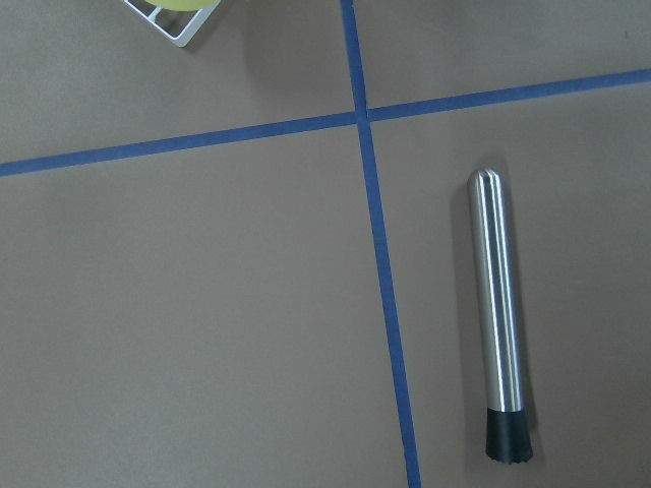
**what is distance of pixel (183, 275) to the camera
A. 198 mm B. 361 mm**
B. 361 mm

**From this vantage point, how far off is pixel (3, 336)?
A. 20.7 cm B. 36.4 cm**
B. 36.4 cm

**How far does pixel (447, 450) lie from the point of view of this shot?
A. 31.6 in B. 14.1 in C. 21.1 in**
B. 14.1 in

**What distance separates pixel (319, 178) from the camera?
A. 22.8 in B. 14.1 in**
B. 14.1 in

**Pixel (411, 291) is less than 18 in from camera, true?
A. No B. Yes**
B. Yes

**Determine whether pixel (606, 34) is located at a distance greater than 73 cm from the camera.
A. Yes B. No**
B. No

